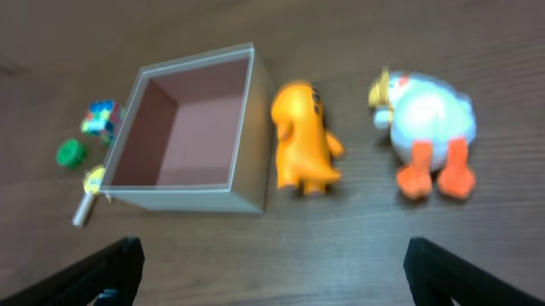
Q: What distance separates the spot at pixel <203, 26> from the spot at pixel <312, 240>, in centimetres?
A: About 48.0 cm apart.
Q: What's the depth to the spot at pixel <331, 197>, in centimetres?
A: Approximately 32.3 cm.
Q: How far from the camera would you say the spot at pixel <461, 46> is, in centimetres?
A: 34.4 cm, roughly.
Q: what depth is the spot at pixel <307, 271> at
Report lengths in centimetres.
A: Somewhere near 29.8 cm.
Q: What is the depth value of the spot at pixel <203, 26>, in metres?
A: Approximately 0.570 m.
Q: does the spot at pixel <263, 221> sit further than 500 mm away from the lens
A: No.
